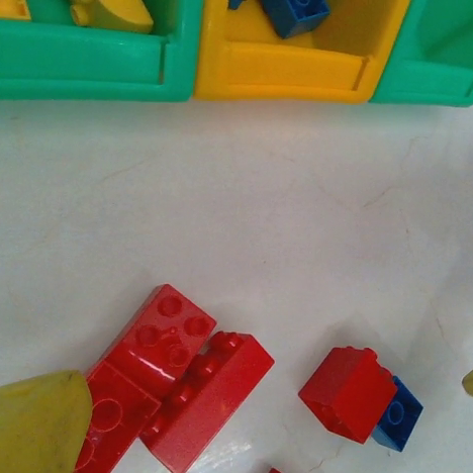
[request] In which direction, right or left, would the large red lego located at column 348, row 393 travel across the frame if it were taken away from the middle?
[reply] Right
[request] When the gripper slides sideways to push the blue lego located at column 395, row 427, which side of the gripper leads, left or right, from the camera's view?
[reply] Right
